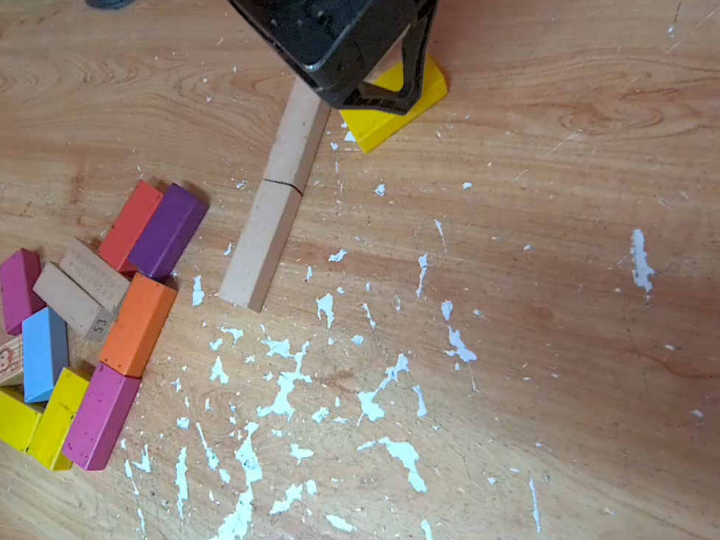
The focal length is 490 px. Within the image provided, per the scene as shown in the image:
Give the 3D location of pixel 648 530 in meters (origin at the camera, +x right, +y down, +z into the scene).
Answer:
(0.120, 0.102, 0.207)

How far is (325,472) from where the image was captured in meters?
0.26

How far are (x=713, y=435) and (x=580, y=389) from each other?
52mm

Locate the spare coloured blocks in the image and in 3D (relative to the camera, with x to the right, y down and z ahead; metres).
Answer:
[138, 326], at (-0.148, 0.035, 0.318)

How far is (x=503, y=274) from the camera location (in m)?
0.26

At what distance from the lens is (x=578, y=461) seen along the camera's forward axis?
0.22 m

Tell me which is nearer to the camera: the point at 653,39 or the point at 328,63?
the point at 328,63

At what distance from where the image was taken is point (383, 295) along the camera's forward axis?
0.28m

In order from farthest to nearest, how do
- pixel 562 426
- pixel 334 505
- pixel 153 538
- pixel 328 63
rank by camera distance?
pixel 153 538, pixel 334 505, pixel 562 426, pixel 328 63

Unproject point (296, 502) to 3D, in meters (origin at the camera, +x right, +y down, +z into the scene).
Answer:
(-0.035, 0.119, 0.261)

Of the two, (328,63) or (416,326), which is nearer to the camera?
(328,63)

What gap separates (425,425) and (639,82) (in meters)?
0.20

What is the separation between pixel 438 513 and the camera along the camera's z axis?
0.24 metres

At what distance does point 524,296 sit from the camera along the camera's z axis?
253 millimetres

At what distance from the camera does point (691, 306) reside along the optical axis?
0.746 ft

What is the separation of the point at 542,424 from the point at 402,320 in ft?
0.28

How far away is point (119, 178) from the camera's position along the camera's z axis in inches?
15.25

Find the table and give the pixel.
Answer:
(711, 257)

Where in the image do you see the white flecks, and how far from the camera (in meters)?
(283, 395), 0.282 meters

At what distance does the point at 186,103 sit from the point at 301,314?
0.20 metres
